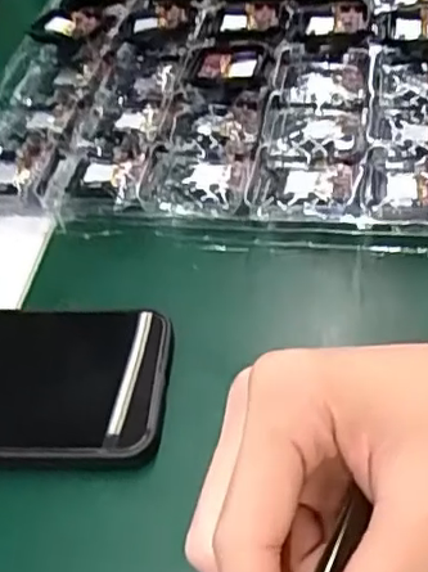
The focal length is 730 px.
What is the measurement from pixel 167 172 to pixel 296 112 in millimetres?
85

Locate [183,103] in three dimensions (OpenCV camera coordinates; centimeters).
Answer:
(-1.7, -10.3, 42.9)

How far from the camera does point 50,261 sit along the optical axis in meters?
0.371

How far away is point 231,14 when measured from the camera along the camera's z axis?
18.73 inches

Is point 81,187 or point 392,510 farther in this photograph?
point 81,187

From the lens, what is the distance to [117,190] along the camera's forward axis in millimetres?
382

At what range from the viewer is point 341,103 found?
419mm

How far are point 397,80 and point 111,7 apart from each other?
0.223m

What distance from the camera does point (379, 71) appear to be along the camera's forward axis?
44.2 cm

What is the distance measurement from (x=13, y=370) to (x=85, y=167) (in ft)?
0.451

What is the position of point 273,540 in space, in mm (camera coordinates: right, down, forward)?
(16, 69, 193)

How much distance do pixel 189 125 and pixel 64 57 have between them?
0.390ft

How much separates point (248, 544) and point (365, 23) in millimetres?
354

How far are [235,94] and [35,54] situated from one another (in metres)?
0.152

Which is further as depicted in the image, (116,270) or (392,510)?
(116,270)

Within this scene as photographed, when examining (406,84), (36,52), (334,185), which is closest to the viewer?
(334,185)

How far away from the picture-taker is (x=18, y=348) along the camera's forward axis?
0.319m

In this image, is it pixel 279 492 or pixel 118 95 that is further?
pixel 118 95

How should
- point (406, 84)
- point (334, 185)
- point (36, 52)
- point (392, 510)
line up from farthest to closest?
point (36, 52)
point (406, 84)
point (334, 185)
point (392, 510)

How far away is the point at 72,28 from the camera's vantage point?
0.506 metres

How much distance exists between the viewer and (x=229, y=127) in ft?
1.328

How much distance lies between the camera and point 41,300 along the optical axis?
37.2 centimetres

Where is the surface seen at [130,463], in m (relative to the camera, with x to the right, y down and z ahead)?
(-0.033, 0.069, 0.283)
